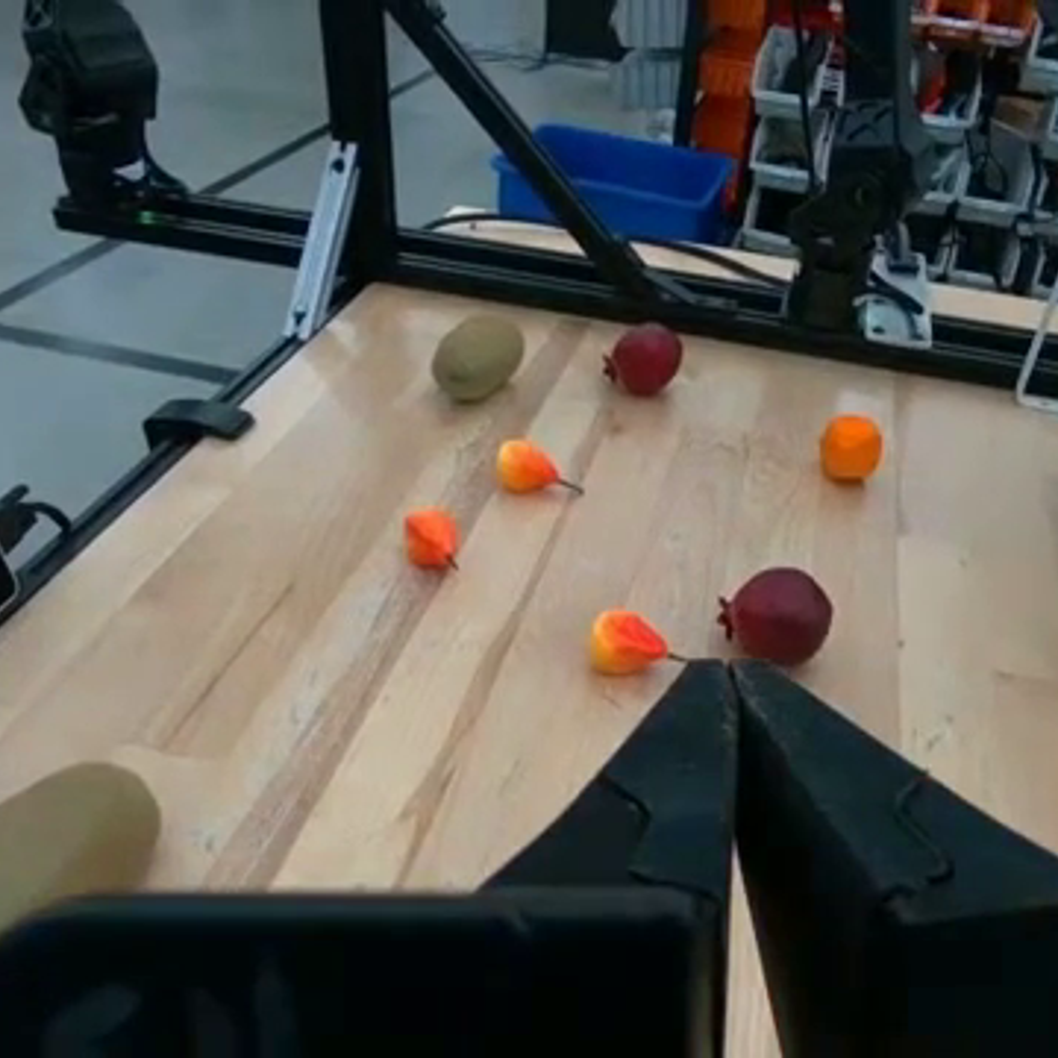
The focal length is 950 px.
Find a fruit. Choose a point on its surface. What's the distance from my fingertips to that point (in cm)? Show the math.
Where the fingertips would meet: pixel (723, 698), depth ~ 10.9 cm
Fruit: pixel (780, 612), depth ~ 44.0 cm
Ahead = object depth - fingertip depth = 44.0 - 10.9 = 33.1 cm
Right of the fingertips ~ 5.9 cm
Down from the fingertips ~ 1.7 cm
Straight-line distance = sqrt(ahead**2 + right**2 + down**2) = sqrt(33.1**2 + 5.9**2 + 1.7**2) = 33.7 cm
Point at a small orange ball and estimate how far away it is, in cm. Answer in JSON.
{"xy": [850, 439], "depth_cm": 57.6}
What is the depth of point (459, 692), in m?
0.431
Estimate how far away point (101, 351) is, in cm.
222.3
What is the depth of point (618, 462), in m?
0.587
